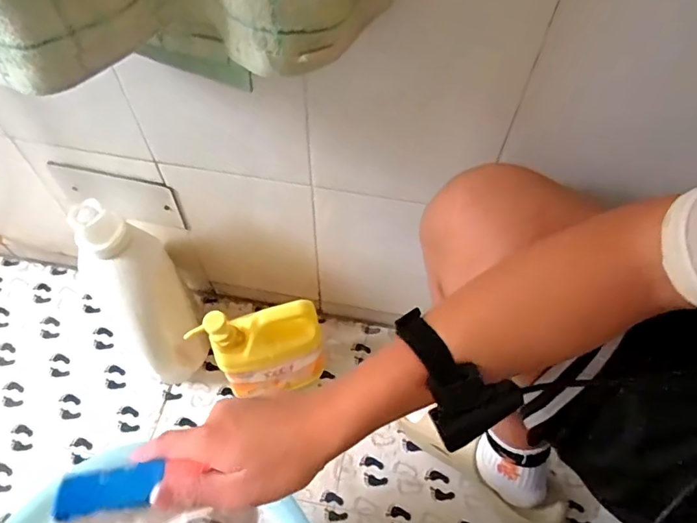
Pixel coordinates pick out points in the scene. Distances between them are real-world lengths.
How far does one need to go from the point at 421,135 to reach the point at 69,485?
463 millimetres

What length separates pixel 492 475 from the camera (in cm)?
67.5

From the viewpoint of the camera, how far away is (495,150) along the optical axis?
0.551 meters

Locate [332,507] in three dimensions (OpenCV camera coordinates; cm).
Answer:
(-2.4, 36.8, 73.8)

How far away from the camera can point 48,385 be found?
32.69 inches

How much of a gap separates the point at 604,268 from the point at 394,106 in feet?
0.960

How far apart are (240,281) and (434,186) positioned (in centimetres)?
42.2

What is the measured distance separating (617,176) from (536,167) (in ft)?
0.261

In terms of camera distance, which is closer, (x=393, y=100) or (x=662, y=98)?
(x=662, y=98)

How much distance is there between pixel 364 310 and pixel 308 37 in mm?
595

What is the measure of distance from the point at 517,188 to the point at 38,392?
2.697ft

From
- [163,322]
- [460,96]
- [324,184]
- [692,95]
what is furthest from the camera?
[163,322]

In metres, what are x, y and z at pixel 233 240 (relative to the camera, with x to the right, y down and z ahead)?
(-0.178, -0.033, 0.765)

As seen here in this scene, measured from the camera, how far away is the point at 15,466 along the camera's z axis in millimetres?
763

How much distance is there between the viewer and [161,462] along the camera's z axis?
378 millimetres

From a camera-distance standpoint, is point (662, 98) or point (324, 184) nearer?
point (662, 98)

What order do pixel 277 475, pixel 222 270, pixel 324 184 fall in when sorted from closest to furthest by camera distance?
pixel 277 475, pixel 324 184, pixel 222 270

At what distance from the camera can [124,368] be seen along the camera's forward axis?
84.2cm

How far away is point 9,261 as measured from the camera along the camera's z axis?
951mm

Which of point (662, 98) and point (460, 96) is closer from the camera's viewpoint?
point (662, 98)

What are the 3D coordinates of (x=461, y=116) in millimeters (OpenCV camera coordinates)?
(122, -155, 530)

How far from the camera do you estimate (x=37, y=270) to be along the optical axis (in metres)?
0.938

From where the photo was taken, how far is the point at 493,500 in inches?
29.15
